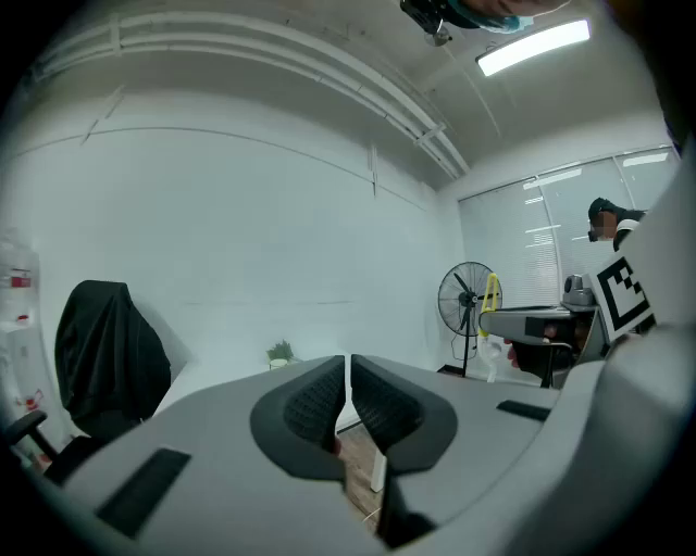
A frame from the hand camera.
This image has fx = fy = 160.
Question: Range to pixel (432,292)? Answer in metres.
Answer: 1.907

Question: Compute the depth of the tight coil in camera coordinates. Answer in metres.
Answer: not visible

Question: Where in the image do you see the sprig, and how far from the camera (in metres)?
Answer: (283,352), 0.816m

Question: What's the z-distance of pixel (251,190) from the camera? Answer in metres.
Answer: 0.852

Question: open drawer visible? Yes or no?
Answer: no

